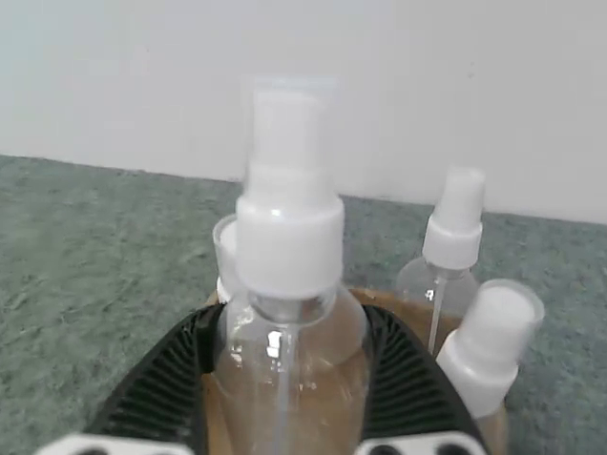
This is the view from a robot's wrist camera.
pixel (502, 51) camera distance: 35 cm
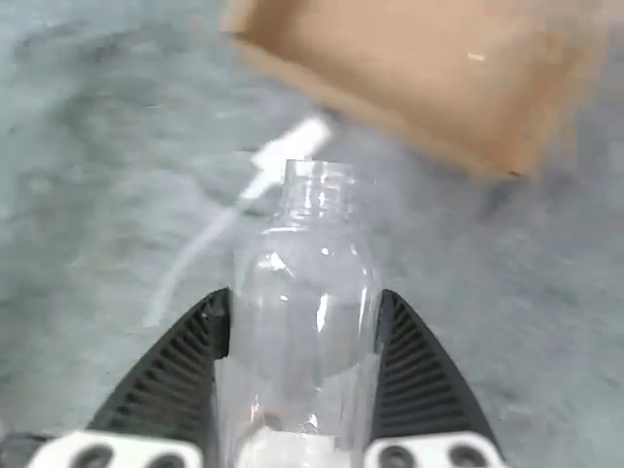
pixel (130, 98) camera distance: 24 cm
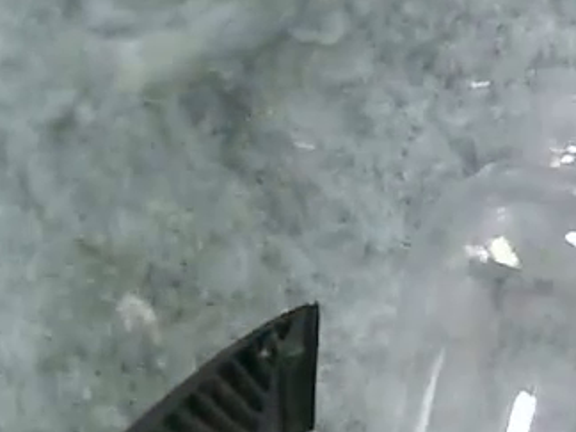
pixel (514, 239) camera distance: 14 cm
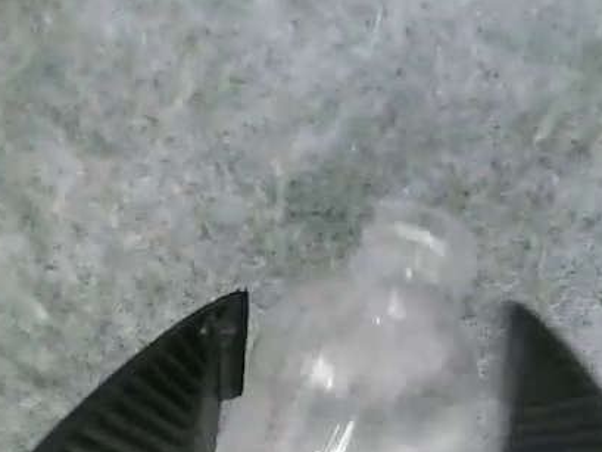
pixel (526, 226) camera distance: 15 cm
